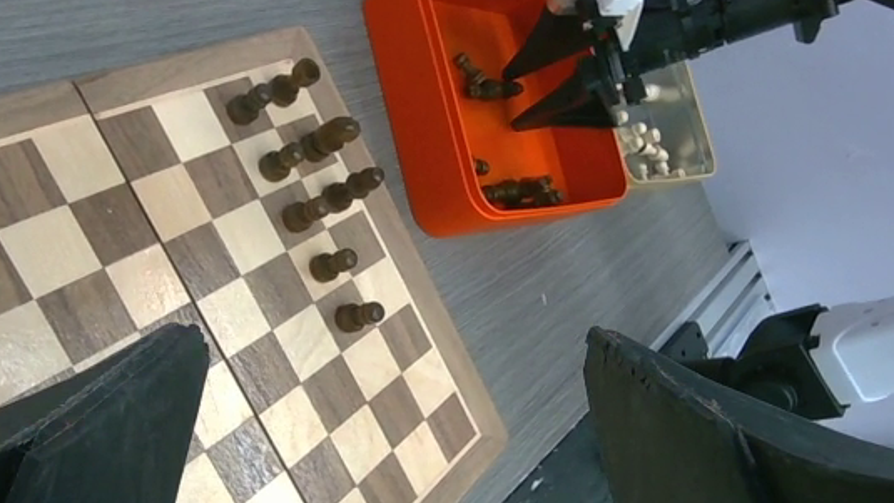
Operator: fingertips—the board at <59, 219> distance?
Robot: approx. 18.9 centimetres
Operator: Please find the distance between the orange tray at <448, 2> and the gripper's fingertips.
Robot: approx. 42.1 centimetres
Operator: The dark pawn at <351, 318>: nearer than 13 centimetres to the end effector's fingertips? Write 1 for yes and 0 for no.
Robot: 0
